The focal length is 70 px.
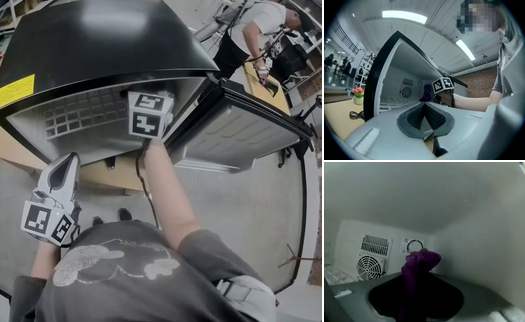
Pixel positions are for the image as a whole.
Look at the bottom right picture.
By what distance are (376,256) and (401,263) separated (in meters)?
0.072

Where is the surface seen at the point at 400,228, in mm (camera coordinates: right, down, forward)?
(-65, -37, 174)

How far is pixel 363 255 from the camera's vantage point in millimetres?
150

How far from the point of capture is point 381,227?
6.57 inches

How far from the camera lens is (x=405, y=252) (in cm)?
17.7

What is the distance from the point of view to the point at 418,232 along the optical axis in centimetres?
18.1

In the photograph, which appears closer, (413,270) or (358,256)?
(413,270)

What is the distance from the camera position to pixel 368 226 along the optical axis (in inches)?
6.26

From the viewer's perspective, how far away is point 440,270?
14.9 centimetres

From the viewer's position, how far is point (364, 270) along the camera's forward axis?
144 millimetres

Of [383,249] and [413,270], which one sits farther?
[383,249]

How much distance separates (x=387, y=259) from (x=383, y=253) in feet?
0.067

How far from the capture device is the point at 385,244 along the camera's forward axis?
0.169 meters

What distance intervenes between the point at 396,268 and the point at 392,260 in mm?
24

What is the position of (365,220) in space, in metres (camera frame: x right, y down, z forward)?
(-0.169, -0.062, 0.147)

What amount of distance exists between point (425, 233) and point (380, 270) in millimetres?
160
